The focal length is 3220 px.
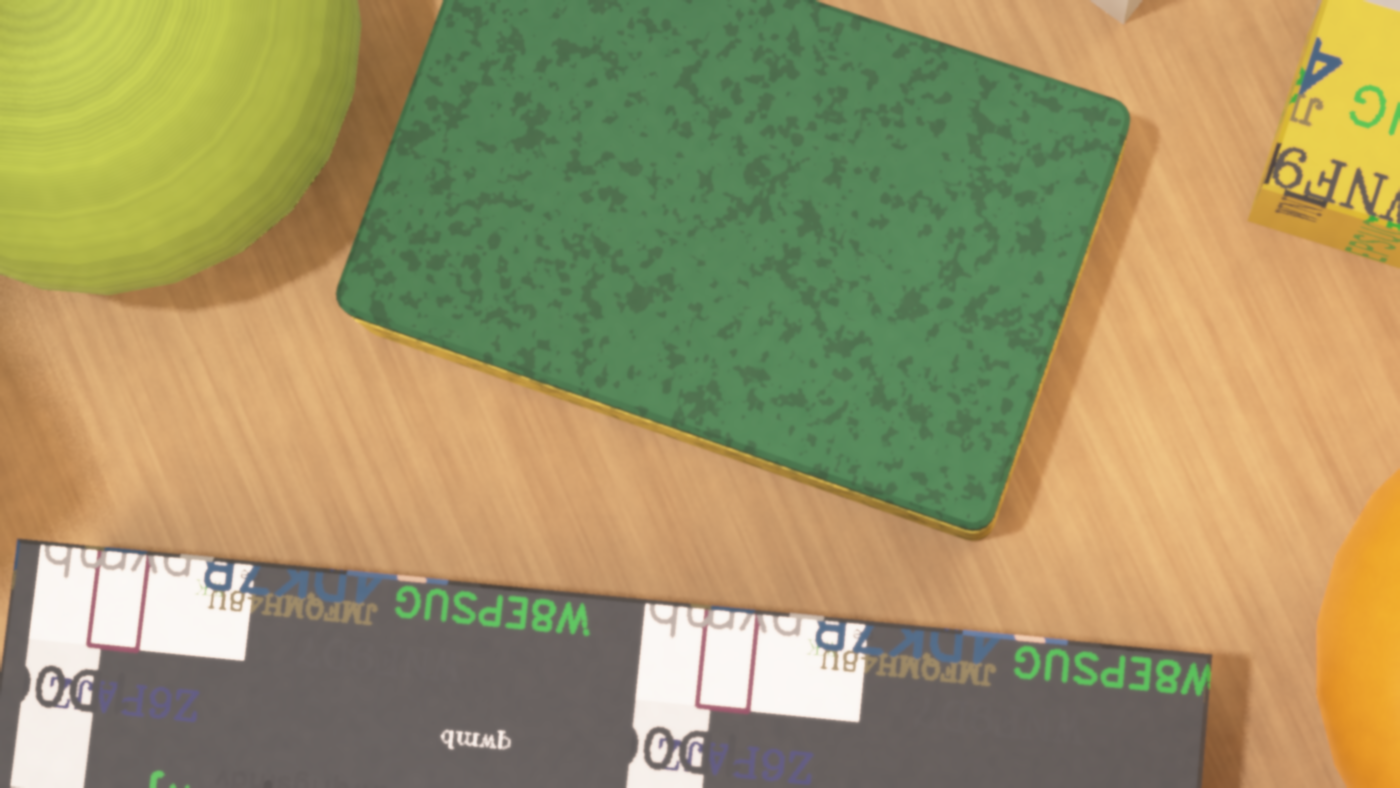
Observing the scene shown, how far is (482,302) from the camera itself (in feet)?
1.696

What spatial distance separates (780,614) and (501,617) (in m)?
0.043

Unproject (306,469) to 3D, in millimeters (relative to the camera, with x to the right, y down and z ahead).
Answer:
(-66, 13, 543)

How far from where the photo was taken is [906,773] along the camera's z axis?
49.0 cm

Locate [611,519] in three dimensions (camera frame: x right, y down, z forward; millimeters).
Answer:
(-15, 21, 537)

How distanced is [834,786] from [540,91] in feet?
0.400

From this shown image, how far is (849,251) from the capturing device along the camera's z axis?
0.513 metres

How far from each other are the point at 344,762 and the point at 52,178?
0.100m

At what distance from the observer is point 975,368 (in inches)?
20.04

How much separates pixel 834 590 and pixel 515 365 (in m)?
0.066

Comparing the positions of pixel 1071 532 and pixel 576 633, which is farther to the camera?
pixel 1071 532

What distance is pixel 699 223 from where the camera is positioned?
0.516m

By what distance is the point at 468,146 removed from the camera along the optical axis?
521 mm

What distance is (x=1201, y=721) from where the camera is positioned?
1.598 feet

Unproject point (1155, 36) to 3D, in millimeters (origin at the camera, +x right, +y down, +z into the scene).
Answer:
(76, -60, 540)

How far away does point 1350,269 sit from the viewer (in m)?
0.532

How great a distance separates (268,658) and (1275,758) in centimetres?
16.3

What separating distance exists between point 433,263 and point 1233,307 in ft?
0.433

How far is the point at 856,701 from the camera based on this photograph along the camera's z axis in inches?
19.36
